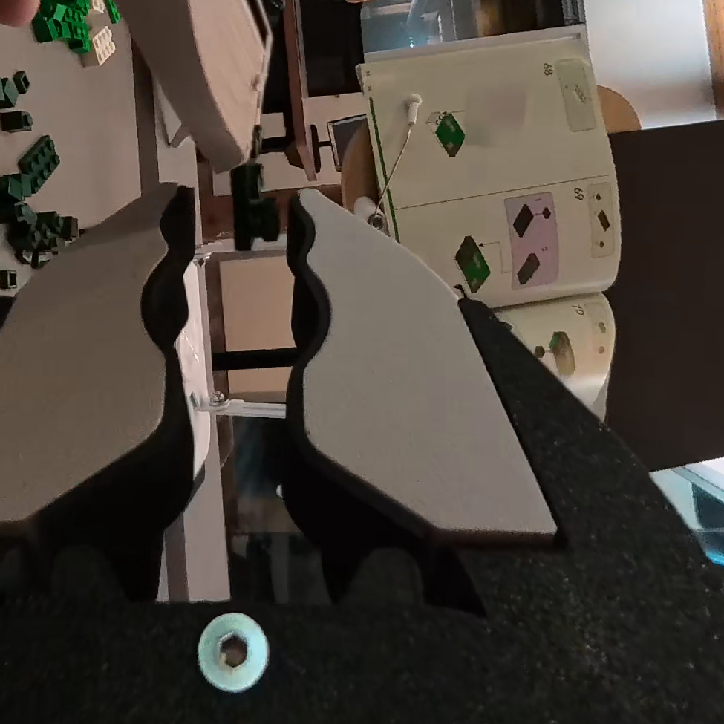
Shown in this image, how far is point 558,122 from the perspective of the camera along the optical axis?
44.7 centimetres

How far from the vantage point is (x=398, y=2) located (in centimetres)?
368.9

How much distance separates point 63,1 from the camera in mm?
255

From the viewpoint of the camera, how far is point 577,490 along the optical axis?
0.077m

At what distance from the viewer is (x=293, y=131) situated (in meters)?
1.780

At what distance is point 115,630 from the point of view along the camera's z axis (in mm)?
53

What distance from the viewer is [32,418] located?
0.228 feet
